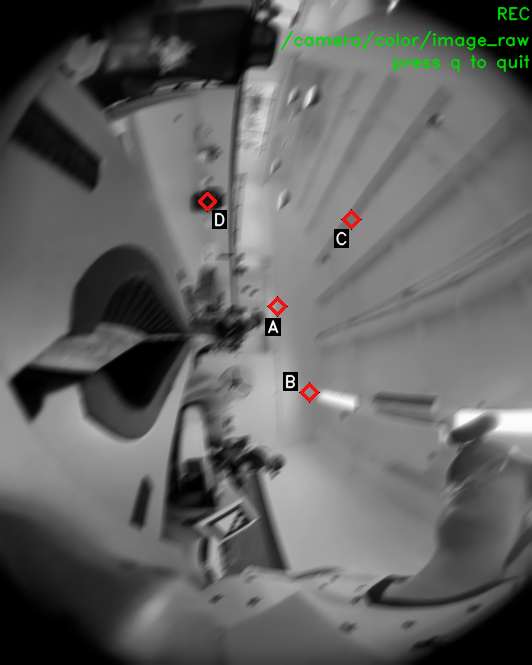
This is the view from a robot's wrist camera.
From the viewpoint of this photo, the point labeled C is 10.4 feet away.
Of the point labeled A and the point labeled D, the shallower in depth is the point labeled D.
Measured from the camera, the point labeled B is 13.6 feet away.
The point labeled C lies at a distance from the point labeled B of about 15.4 feet.
